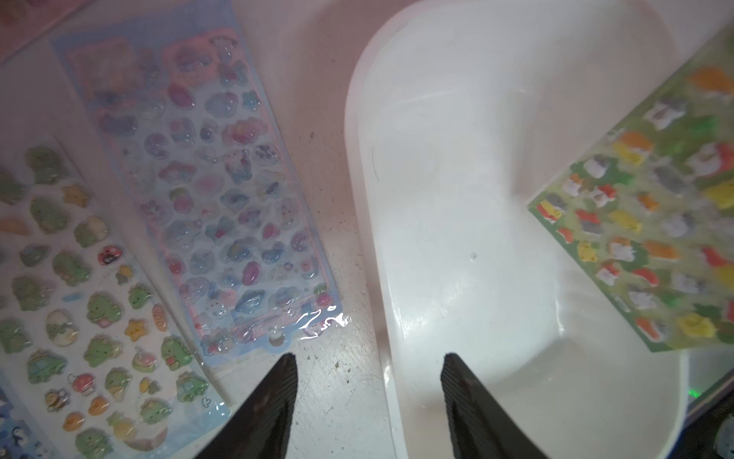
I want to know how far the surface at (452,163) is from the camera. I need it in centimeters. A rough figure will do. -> 17 cm
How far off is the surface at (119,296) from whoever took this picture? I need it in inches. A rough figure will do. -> 6 in
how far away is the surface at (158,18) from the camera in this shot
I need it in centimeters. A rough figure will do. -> 14 cm
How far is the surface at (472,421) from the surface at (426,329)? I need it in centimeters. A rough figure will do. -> 12 cm
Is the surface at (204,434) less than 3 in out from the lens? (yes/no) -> no
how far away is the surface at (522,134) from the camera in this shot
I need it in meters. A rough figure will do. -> 0.18 m
